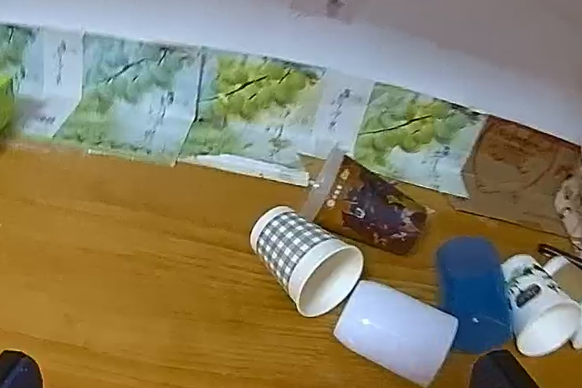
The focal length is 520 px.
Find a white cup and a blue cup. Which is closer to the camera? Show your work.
White cup: at (395, 331), depth ≈ 37.7 cm
Blue cup: at (473, 288), depth ≈ 42.4 cm
Compare the depths: 37.7 < 42.4
Answer: white cup
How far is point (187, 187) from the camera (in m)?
0.54
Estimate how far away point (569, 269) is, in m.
0.46
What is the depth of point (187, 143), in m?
0.61
